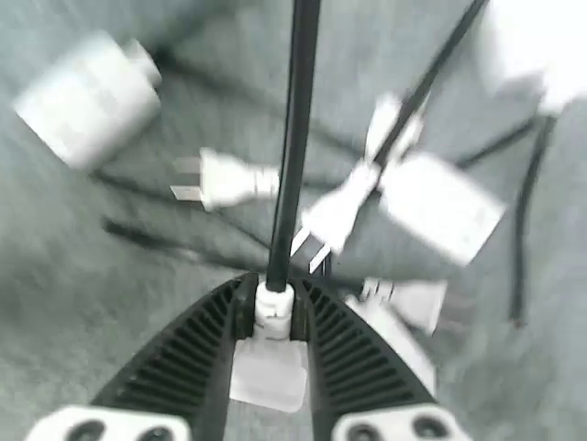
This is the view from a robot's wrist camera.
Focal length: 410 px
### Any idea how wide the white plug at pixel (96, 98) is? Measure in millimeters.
~58 mm

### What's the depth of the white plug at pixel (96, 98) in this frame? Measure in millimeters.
~173 mm

